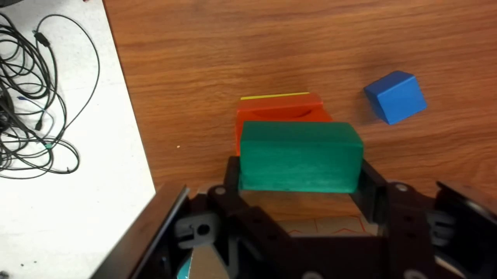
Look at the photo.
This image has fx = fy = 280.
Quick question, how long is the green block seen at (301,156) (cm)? 6.0 cm
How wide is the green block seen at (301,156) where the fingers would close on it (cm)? 3.8 cm
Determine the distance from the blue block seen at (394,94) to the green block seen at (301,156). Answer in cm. 12.4 cm
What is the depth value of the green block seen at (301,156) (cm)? 14.2 cm
